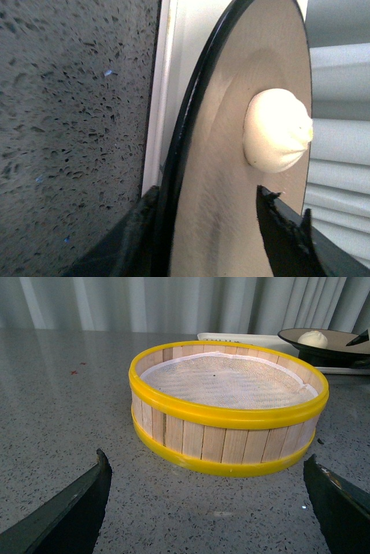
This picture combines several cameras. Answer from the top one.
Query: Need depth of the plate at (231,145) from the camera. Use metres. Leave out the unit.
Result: 0.137
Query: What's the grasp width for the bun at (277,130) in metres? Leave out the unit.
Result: 0.042
